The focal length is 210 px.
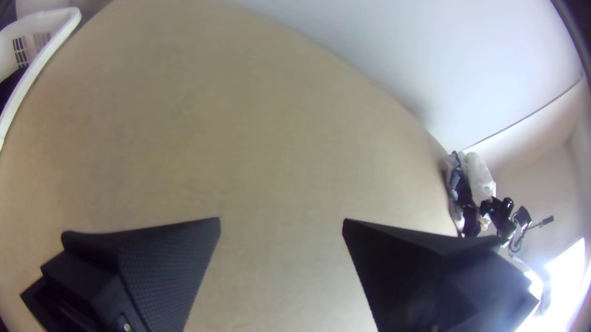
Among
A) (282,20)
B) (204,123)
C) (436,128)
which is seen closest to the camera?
(204,123)

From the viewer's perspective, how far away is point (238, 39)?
290 mm

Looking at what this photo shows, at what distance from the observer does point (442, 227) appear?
46.2 cm

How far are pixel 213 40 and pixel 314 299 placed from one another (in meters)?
0.37

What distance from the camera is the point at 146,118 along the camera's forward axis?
182mm

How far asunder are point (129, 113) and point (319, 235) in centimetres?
25.3

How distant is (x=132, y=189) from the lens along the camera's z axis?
15.6 cm

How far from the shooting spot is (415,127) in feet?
1.83

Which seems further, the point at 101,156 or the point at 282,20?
the point at 282,20

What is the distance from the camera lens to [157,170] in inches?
6.87

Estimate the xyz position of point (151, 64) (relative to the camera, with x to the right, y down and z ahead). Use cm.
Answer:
(-15.8, -12.9, 20.1)

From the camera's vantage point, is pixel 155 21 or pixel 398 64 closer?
pixel 155 21

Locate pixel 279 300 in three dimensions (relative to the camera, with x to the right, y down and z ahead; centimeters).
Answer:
(-0.1, 13.4, 18.8)

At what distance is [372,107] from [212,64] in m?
0.35

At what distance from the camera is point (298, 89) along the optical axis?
0.31 m

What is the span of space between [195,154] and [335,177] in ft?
0.60

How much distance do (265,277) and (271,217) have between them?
63mm

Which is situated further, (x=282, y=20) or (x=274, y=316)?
(x=282, y=20)

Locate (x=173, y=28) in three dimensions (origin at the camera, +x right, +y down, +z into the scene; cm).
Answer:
(-15.9, -21.1, 23.4)

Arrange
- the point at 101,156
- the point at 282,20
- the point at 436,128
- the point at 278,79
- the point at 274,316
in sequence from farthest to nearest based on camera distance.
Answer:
the point at 436,128
the point at 282,20
the point at 278,79
the point at 274,316
the point at 101,156

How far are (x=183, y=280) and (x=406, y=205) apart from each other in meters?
0.42

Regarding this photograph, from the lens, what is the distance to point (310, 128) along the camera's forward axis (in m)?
0.29

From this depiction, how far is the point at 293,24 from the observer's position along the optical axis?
454 millimetres
